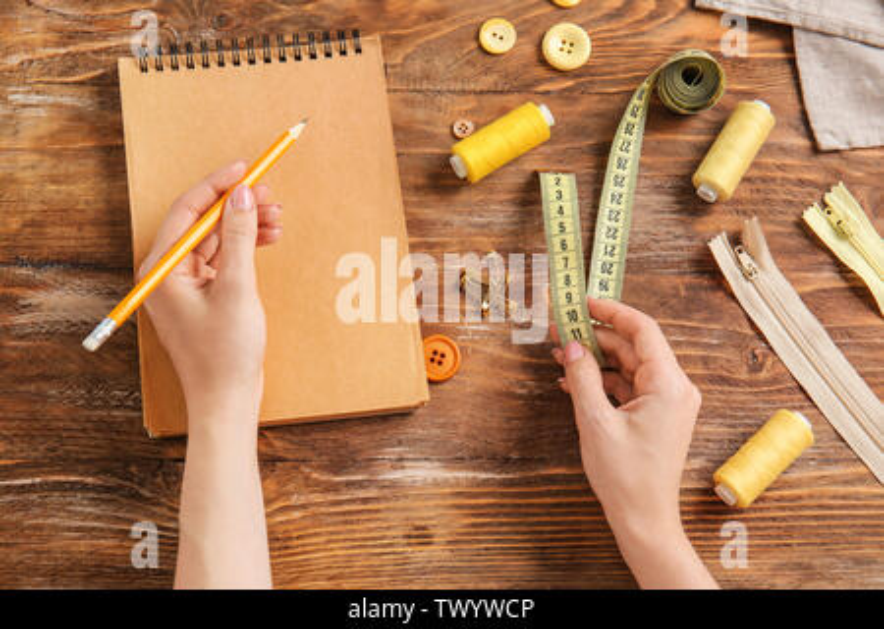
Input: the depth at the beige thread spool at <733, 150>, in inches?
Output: approximately 25.3in
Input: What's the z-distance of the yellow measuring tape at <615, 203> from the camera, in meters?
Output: approximately 0.649m
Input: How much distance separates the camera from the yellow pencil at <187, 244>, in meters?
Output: approximately 0.577m
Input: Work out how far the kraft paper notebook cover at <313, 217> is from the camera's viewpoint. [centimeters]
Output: approximately 63.2cm
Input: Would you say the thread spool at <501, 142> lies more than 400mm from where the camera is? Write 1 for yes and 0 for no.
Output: 1
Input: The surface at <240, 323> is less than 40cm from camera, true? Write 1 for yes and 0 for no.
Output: 0
